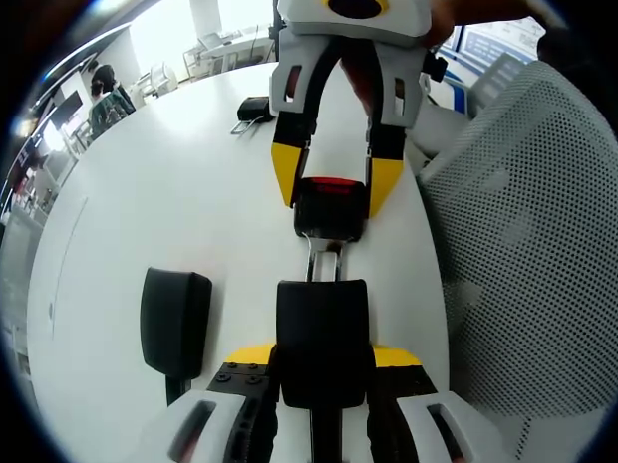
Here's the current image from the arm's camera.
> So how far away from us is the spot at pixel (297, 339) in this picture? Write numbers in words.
ten centimetres
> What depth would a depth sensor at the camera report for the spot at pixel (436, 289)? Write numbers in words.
thirteen centimetres
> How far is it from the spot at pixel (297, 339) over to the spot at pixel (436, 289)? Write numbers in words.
eleven centimetres
